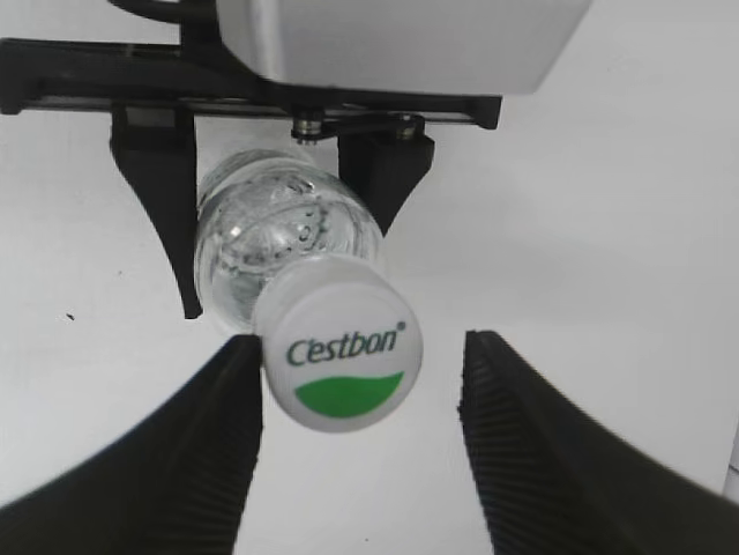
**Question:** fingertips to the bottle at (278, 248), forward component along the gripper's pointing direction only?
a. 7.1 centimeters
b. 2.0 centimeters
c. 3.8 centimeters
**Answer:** c

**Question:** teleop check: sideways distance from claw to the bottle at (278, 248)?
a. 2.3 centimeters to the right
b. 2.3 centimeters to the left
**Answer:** b

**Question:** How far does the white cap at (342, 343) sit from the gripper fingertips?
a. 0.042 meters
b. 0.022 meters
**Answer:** b

